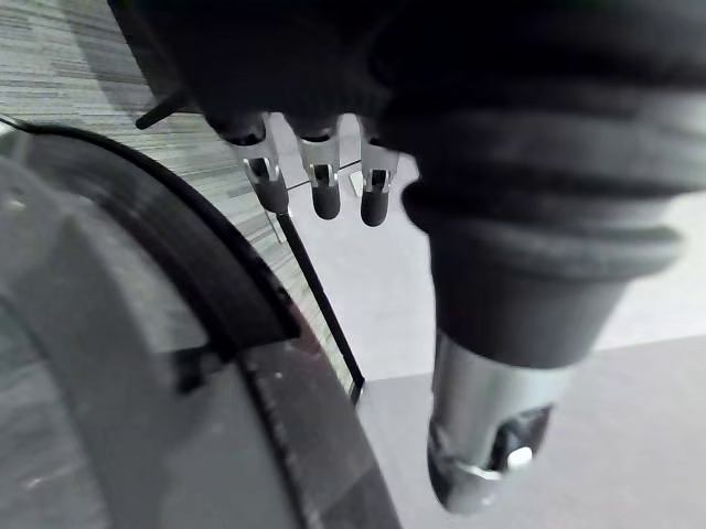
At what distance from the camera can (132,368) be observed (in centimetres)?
6.6

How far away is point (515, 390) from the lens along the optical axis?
0.06m

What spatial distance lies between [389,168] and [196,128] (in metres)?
1.02

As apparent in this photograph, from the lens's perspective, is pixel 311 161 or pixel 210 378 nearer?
pixel 210 378

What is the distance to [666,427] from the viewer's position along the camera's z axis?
74.6 centimetres

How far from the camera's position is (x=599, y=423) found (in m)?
0.81

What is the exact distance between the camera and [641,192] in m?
0.04

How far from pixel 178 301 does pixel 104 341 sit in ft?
0.05

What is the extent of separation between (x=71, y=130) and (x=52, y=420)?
0.08 m

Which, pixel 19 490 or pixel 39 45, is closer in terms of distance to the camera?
pixel 19 490

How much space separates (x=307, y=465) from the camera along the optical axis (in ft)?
0.19

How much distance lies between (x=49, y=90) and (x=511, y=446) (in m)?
0.92

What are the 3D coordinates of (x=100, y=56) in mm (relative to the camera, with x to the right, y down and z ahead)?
(-576, -478, 736)

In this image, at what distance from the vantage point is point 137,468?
0.213 feet

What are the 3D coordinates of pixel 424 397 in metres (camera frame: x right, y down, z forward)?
(0.202, 0.401, 1.074)

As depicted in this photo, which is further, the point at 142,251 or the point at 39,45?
the point at 39,45

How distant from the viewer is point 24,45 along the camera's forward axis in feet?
1.95

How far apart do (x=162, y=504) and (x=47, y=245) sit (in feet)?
0.19

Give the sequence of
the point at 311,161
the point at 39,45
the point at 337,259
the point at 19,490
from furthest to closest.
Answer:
the point at 337,259
the point at 39,45
the point at 311,161
the point at 19,490

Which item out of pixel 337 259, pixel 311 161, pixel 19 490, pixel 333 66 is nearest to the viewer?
pixel 333 66

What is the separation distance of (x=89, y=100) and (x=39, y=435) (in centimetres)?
87.1

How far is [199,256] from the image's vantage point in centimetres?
7.4

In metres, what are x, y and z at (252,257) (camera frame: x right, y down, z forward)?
(-0.026, -0.004, 0.080)
